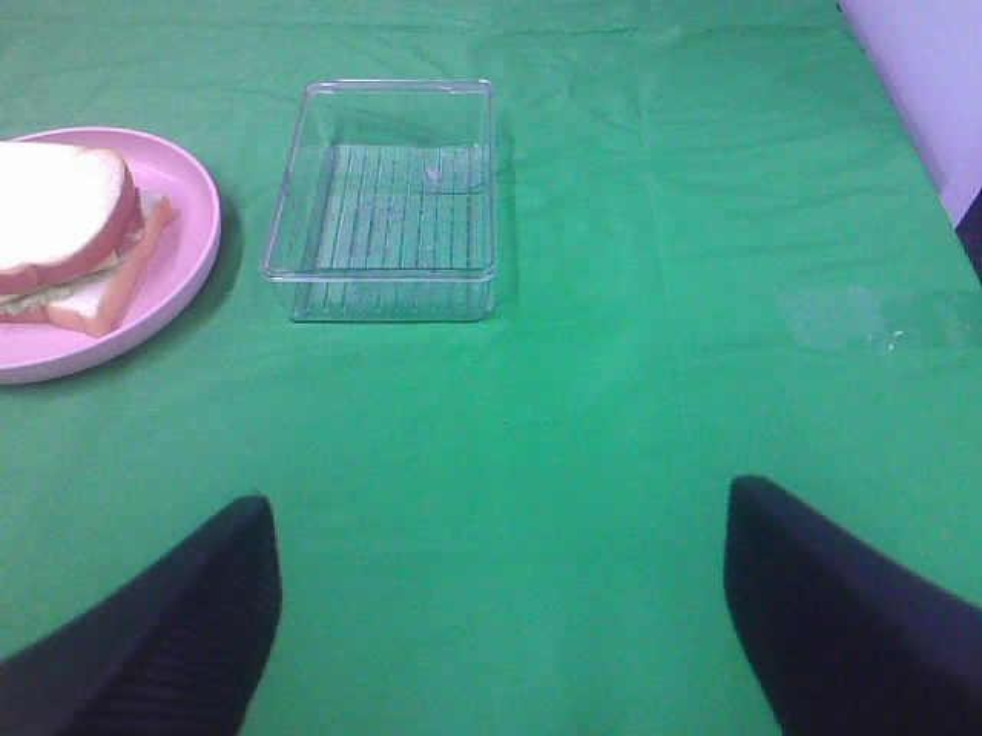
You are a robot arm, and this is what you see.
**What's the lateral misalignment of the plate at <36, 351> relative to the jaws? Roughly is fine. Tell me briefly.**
Close to 25 centimeters left.

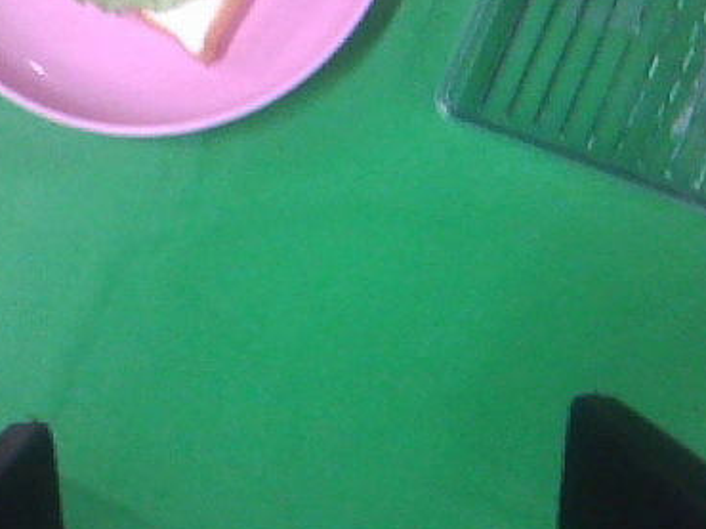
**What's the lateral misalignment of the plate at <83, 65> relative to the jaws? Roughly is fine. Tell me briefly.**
Close to 8 centimeters left.

